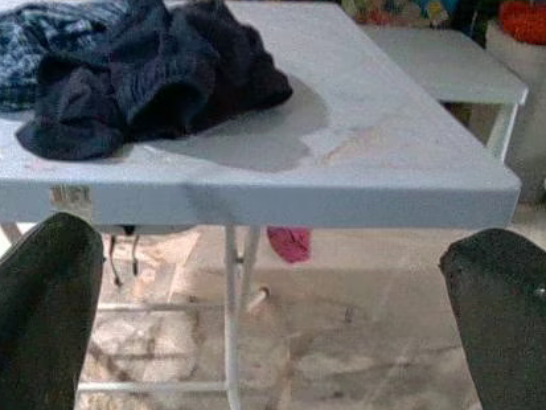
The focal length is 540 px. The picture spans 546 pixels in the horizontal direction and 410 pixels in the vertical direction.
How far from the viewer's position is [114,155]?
1.469 feet

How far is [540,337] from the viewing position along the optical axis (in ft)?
0.25

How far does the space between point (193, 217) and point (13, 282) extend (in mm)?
366

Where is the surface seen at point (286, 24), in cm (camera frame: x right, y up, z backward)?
(2.0, 30.0, -91.3)

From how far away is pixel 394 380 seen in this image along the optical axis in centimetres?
117.9

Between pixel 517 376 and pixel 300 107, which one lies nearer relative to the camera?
pixel 517 376

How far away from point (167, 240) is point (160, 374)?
48.9 centimetres

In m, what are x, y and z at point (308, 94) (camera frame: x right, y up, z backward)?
(0.039, 0.124, -0.620)

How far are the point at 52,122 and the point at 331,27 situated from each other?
1.932 feet

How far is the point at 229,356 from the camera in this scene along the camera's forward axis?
956 millimetres

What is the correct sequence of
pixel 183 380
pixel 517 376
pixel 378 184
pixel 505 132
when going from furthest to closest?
pixel 505 132
pixel 183 380
pixel 378 184
pixel 517 376

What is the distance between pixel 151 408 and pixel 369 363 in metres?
0.49

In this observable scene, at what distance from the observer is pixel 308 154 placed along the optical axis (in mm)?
485

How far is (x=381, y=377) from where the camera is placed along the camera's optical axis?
1183 millimetres

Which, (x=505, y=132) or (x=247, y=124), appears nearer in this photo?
(x=247, y=124)

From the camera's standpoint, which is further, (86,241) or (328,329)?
(328,329)

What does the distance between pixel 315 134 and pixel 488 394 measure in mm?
444

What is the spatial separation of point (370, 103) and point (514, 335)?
1.795ft

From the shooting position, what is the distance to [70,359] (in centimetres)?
8.0

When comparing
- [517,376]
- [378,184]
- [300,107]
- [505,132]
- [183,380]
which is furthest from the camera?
[505,132]

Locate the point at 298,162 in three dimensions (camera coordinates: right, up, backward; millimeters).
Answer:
(21, 36, -471)

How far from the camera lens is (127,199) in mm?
420

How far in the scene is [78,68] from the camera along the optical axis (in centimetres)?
52.0
